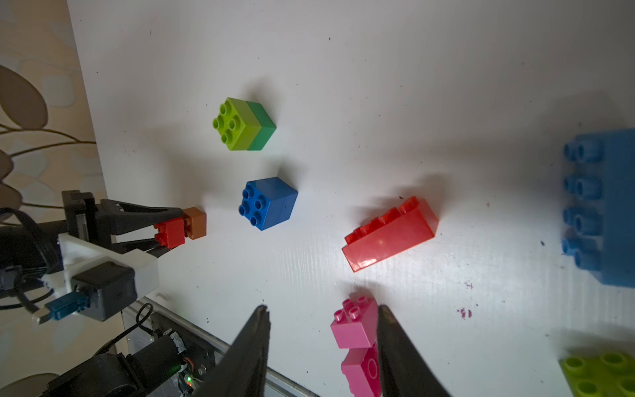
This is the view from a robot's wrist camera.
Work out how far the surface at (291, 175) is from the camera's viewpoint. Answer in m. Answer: 0.218
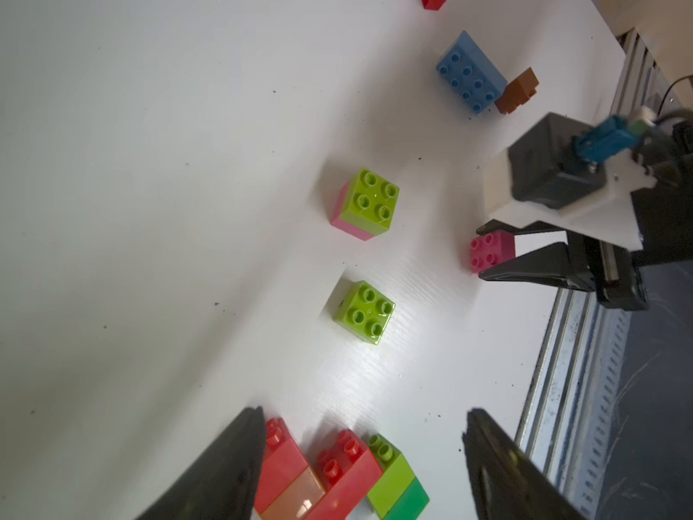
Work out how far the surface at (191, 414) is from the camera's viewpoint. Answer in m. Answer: 0.175
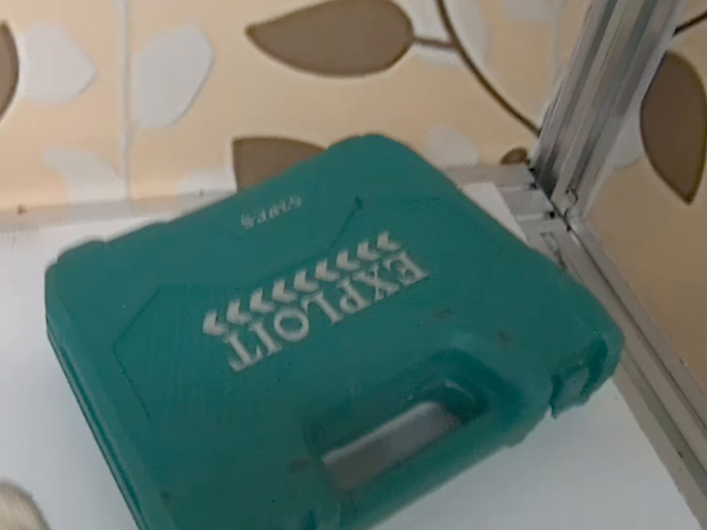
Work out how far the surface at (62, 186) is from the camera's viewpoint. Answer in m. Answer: 0.466
